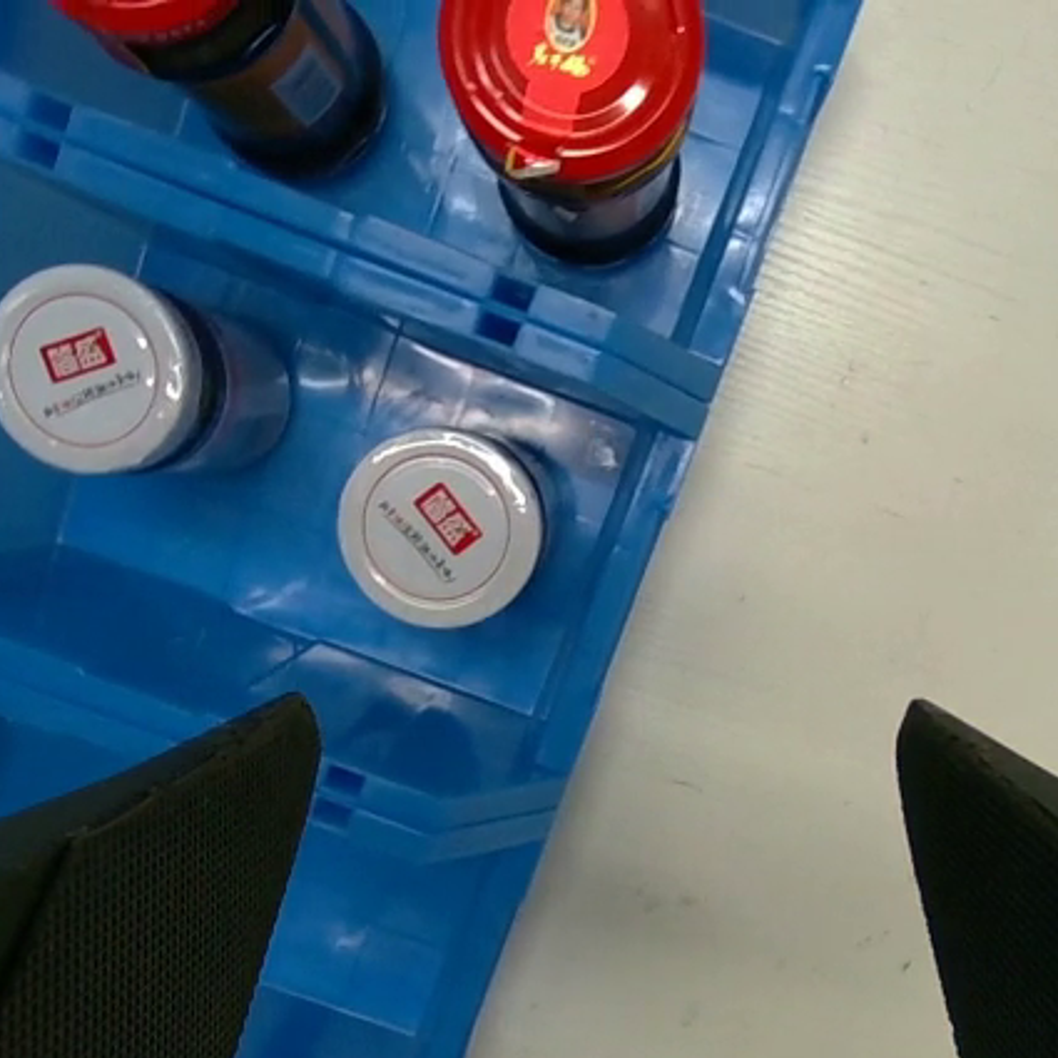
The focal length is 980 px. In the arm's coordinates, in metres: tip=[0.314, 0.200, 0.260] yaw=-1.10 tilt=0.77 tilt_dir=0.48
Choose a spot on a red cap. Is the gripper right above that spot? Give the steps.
Red cap: at (571, 88)
Going straight down, the gripper lands at: (631, 595)
Offset right in the picture: about -0.014 m
Offset up in the picture: about 0.134 m
Picture right, in the arm's axes = (cos(yaw), sin(yaw)) = (cos(-1.10), sin(-1.10)) = (0.454, -0.891)
Picture up, in the arm's axes = (-sin(yaw), cos(yaw)) = (0.891, 0.454)
Move = offset right * picture right + offset up * picture up = -0.014 * (0.454, -0.891) + 0.134 * (0.891, 0.454) = (0.113, 0.073) m
Goal = tip + move = (0.314, 0.200) + (0.113, 0.073) = (0.427, 0.273) m
Distance to move = sqrt(0.113^2 + 0.073^2) = 0.135 m
Lined up (within 0.02 m)? 0.135 >= 0.02, so no
